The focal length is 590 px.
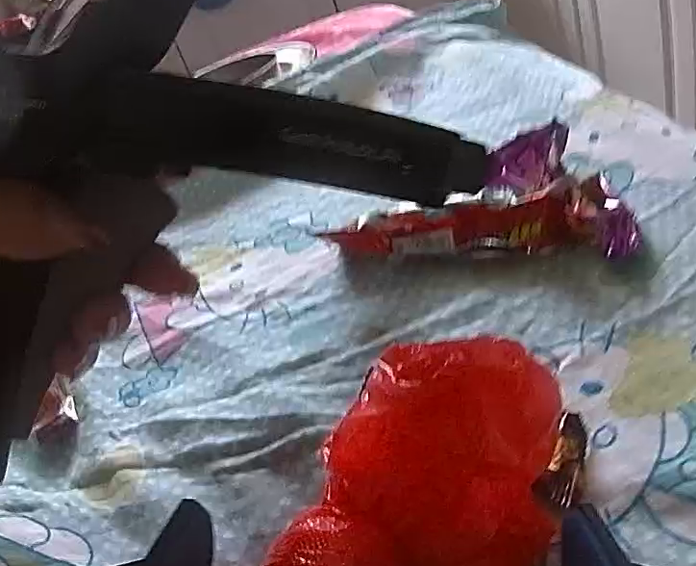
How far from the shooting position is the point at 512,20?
144.0cm

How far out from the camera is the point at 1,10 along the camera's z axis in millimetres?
1513

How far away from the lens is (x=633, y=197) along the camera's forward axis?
0.251 metres

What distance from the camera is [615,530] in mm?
142

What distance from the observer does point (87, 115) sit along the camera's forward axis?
0.355ft

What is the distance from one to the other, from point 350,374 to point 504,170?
116mm

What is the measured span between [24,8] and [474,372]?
6.202 feet

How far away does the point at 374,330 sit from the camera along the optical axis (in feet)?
0.771

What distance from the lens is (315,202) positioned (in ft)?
1.070

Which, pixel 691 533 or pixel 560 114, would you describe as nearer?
pixel 691 533

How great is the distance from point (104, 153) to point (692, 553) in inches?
6.91

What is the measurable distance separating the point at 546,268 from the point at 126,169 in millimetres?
173

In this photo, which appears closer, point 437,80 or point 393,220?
point 393,220

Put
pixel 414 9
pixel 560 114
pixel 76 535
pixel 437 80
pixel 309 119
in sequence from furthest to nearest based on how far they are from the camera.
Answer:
1. pixel 414 9
2. pixel 437 80
3. pixel 560 114
4. pixel 76 535
5. pixel 309 119

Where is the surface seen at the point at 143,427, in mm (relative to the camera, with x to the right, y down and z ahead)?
(-86, 58, 230)

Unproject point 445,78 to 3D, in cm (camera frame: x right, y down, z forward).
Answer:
(6.8, -14.9, 40.4)

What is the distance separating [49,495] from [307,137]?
7.47 inches

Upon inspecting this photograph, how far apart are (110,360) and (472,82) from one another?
0.959 feet

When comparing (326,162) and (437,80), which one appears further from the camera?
(437,80)

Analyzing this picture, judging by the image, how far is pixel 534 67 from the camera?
38.3 centimetres

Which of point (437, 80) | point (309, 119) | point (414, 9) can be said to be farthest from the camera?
point (414, 9)

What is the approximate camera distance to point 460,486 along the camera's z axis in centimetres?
12.6

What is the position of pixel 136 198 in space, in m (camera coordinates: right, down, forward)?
(-0.048, -0.020, 0.126)
